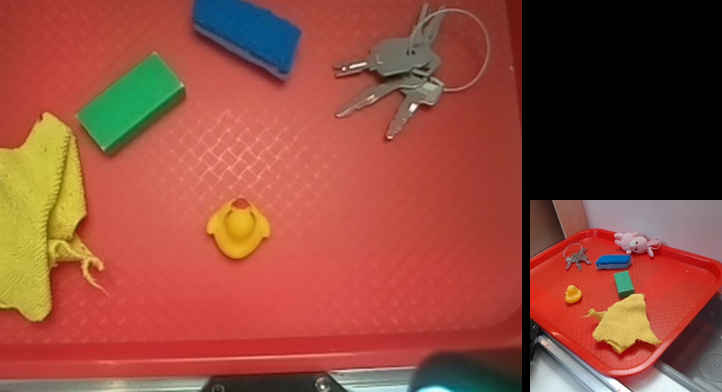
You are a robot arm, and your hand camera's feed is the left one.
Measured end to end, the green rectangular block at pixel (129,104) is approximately 6.0 cm.
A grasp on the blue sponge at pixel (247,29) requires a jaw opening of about 3.1 cm.
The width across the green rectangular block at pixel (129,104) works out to 3.1 cm.
